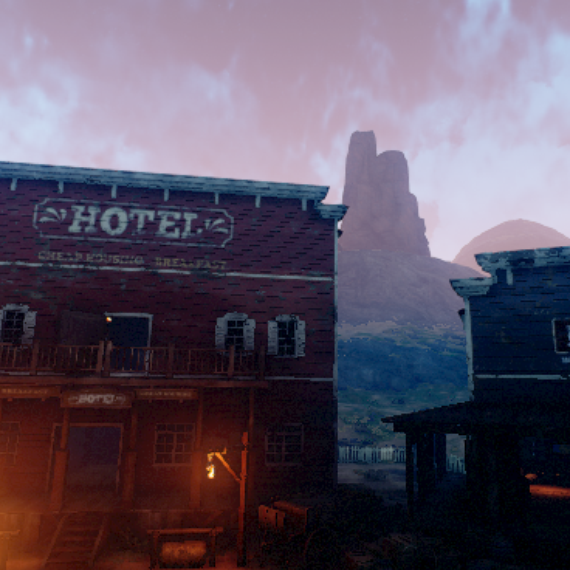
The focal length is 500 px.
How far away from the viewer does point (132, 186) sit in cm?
2006

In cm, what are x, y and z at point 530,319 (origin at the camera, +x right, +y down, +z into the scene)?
(761, 108, 1504)

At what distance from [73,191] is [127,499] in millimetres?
11699

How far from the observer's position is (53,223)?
19.4 meters

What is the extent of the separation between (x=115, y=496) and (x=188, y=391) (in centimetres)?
480

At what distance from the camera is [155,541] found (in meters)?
13.0

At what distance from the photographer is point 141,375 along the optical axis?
60.9 feet

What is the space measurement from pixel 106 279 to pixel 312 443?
10.0 meters

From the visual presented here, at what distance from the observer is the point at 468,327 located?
15709 millimetres

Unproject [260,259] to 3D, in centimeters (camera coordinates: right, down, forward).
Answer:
(-94, -103, 2002)

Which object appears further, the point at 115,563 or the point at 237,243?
the point at 237,243

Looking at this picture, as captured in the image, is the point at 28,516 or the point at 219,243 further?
the point at 219,243

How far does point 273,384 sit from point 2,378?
8.92m

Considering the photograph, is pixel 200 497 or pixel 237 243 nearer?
pixel 200 497

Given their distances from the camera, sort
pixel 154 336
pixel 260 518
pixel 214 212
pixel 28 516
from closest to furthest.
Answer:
pixel 260 518 → pixel 28 516 → pixel 154 336 → pixel 214 212

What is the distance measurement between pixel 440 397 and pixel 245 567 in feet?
129

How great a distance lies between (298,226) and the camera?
20471 millimetres

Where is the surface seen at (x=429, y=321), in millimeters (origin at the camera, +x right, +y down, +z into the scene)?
(22163, 5562, 74783)

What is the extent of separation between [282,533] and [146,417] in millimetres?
7827

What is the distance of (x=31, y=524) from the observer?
47.9 ft

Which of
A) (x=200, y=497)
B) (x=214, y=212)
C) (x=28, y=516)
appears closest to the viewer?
(x=28, y=516)

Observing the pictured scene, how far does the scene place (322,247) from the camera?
2042 centimetres

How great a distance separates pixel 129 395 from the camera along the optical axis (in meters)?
15.3
